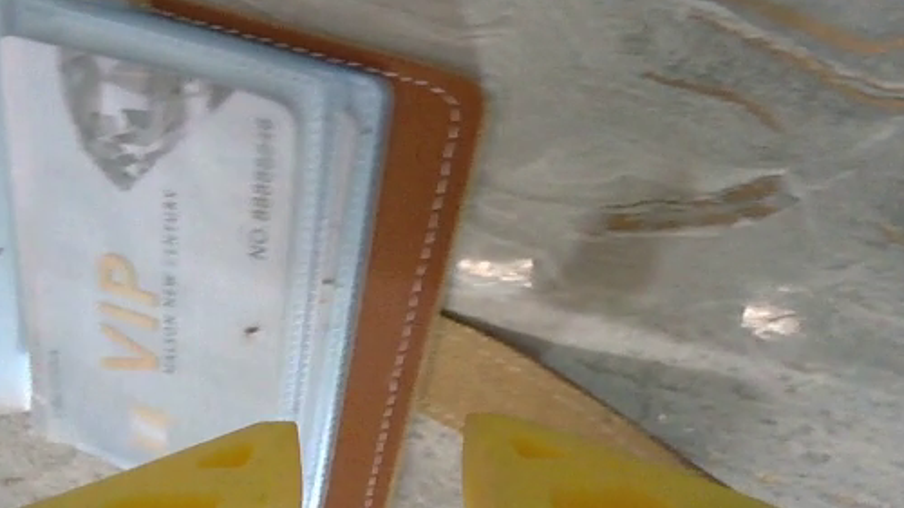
For alignment with the whitish credit card at pixel (156,244), how much vertical motion in the tool frame does the gripper need?
=> 0.4 inches up.
To center the gripper on the whitish credit card at pixel (156,244), go left or right?
=> Confirmed: left.
